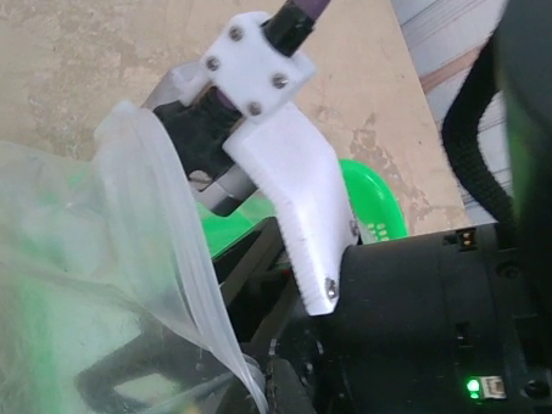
**Please tell me the depth of point 40,279 as seen from the camera.
A. 88 cm B. 24 cm C. 57 cm D. 37 cm**
D

**How much distance separates the camera from point 343,116?
A. 126 cm B. 242 cm C. 66 cm**
C

**How far apart, point to point, are point 524,365 and point 40,279?
A. 170 cm B. 35 cm C. 77 cm**
B

**Distance of point 524,365 from the lens?
A. 12 cm B. 21 cm C. 6 cm D. 39 cm**
A

**Okay, how far behind point 323,231 does point 0,313 sit?
A. 3 cm B. 11 cm C. 6 cm D. 21 cm**
D

**From the camera, how far is point 254,139?
A. 12 cm B. 8 cm C. 3 cm D. 5 cm**
A

**Estimate the camera's range to point 460,403.
A. 8 cm B. 12 cm**
B

**Please estimate how far point 0,313 lies from point 254,139.
A. 31 cm B. 76 cm C. 119 cm D. 49 cm**
A

